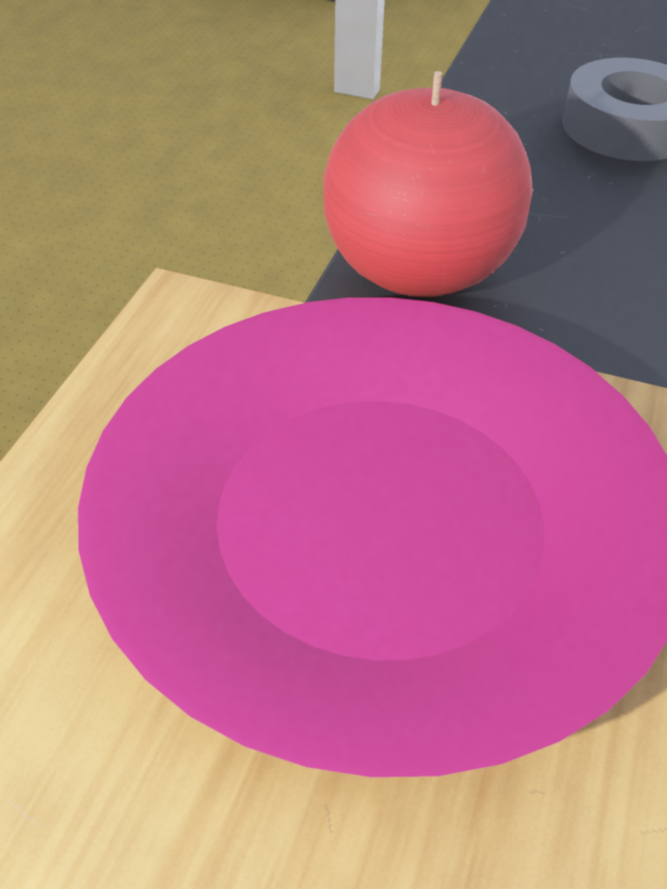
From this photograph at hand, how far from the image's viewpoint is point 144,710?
0.229 m

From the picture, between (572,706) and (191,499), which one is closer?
(572,706)

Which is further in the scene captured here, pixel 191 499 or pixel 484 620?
pixel 191 499

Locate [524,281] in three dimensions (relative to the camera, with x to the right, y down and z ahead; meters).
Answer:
(0.071, -0.061, 0.350)

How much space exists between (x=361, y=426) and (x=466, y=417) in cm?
3.3

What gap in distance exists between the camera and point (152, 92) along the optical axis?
181.8cm

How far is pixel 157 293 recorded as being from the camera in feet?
1.117

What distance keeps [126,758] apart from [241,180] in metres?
1.490

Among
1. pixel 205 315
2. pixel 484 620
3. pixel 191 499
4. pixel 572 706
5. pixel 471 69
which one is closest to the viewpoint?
pixel 572 706

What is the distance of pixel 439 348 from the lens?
0.303m

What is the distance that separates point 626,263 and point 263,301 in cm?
14.1

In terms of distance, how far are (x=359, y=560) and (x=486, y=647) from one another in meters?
0.042

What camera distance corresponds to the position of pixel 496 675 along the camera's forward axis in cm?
22.5

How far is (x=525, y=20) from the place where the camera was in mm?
507

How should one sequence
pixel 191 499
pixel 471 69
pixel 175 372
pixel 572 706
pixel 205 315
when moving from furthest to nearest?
pixel 471 69 → pixel 205 315 → pixel 175 372 → pixel 191 499 → pixel 572 706

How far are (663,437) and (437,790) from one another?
13.9cm

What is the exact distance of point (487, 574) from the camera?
0.253 m

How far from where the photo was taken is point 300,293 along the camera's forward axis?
4.585ft

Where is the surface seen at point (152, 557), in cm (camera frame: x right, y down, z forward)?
(-4.8, 3.0, 24.5)

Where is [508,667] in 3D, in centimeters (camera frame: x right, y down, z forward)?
(4.3, 5.4, 22.7)

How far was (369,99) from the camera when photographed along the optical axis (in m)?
1.811

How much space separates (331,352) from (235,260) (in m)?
1.188

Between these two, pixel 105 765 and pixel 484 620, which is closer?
pixel 105 765
